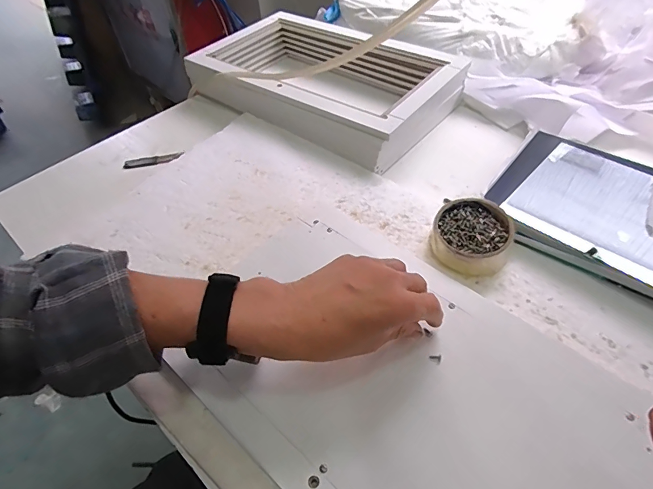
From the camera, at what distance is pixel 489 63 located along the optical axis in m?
0.686

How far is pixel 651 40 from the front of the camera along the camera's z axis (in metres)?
0.685

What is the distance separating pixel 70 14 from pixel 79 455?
2.002 metres

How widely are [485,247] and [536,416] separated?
6.55 inches

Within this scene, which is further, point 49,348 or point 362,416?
point 362,416

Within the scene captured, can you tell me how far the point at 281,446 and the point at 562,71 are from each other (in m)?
0.748

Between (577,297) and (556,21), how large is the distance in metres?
0.553

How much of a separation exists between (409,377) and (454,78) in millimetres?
488

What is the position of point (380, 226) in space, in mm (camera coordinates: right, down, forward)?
(68, -23, 501)

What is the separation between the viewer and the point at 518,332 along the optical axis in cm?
39.9

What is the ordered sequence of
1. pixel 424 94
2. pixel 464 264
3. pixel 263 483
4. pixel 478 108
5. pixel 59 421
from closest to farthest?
pixel 263 483
pixel 464 264
pixel 424 94
pixel 478 108
pixel 59 421

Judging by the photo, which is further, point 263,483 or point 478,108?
point 478,108

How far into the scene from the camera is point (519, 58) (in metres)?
0.689

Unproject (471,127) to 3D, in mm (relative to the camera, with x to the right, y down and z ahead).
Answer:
(241, -194, 666)

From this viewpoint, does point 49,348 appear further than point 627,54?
No

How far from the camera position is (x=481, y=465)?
32.1 cm

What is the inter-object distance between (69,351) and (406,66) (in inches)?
27.37

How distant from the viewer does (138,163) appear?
64.4 centimetres

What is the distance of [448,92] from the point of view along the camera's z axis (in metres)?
0.648

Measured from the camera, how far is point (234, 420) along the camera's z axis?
0.337 meters

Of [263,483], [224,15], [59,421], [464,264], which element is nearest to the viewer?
[263,483]

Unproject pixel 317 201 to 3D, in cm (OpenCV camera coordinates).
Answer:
(-1.2, -5.8, 53.2)

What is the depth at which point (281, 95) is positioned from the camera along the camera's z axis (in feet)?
2.114
